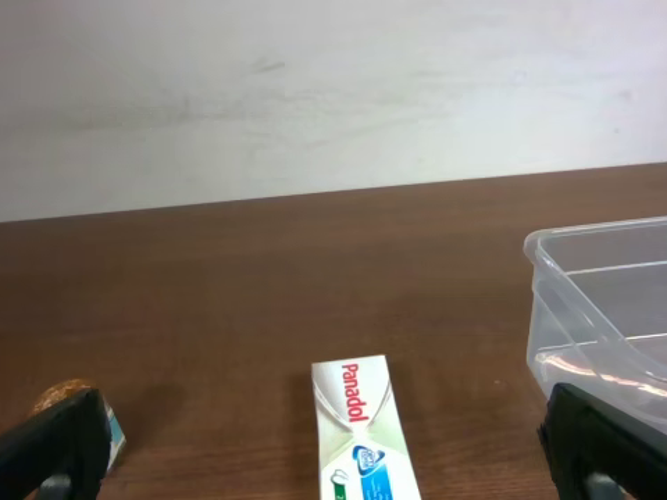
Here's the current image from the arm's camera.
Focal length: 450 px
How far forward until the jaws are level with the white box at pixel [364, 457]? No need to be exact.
About 4 inches.
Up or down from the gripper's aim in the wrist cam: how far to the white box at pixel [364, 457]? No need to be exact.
5 inches down.
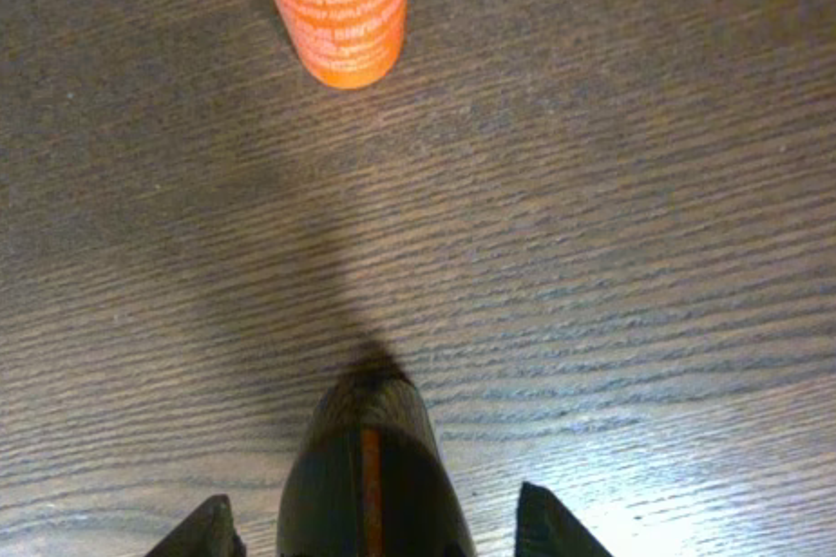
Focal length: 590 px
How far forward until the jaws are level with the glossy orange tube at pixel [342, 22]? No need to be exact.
About 2 inches.
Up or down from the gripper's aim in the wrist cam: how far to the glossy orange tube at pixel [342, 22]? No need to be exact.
3 inches up.
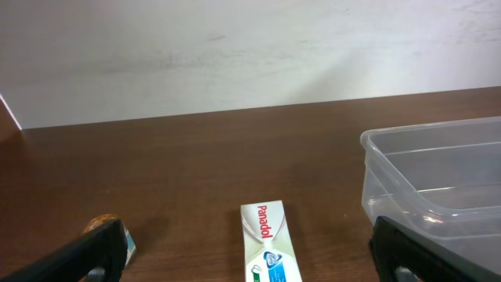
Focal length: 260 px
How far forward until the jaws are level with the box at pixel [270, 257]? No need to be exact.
About 4 inches.
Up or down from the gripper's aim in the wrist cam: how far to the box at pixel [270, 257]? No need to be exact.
5 inches down.
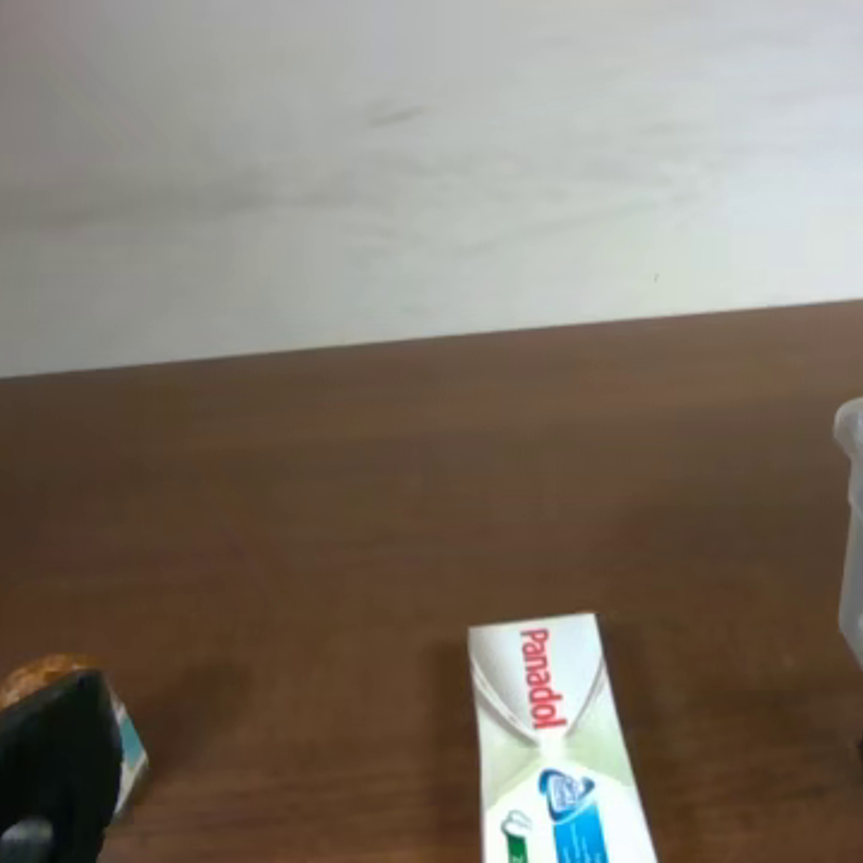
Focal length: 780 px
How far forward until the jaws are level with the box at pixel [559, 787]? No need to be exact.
About 4 inches.
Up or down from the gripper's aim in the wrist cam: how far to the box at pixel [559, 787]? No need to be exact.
5 inches down.
